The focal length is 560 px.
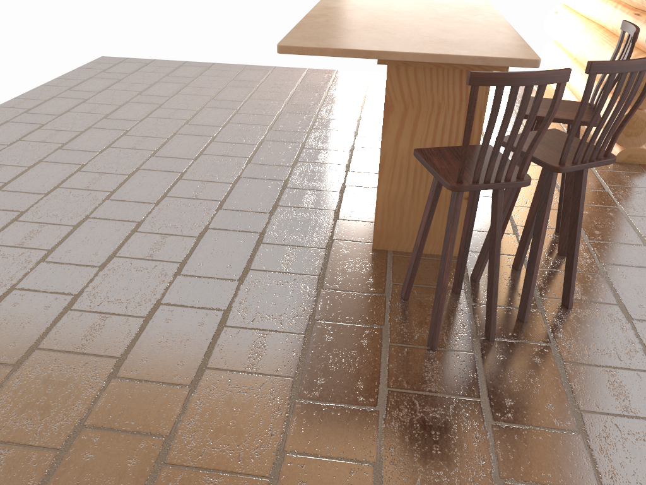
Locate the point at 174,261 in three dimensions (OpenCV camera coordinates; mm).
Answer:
(-874, 110, 3292)

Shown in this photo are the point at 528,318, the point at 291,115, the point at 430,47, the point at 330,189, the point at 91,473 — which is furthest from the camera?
the point at 291,115

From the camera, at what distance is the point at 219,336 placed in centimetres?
273

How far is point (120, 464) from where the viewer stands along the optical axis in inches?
82.4

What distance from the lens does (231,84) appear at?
21.5 ft

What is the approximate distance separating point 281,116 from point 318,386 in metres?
3.71

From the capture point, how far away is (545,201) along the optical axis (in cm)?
265

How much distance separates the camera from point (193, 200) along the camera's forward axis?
3.97 meters

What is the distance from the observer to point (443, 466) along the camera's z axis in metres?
2.12

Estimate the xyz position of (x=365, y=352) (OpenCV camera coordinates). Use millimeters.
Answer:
(202, 520, 2659)

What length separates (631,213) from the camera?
3.97m

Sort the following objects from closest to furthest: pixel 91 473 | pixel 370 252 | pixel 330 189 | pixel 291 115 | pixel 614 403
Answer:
1. pixel 91 473
2. pixel 614 403
3. pixel 370 252
4. pixel 330 189
5. pixel 291 115

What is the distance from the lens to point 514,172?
94.2 inches

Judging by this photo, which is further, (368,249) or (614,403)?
(368,249)

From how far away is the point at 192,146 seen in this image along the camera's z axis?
4865 millimetres

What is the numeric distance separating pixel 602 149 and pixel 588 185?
2.01 metres

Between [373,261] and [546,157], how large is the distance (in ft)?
3.87

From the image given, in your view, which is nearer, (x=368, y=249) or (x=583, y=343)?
(x=583, y=343)

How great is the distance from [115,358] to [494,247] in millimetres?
1810

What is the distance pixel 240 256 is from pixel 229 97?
3.27 m

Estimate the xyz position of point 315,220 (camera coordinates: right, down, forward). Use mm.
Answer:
(-53, -146, 3765)

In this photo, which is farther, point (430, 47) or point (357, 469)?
point (430, 47)

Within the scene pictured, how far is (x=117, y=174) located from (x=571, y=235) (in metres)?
3.25
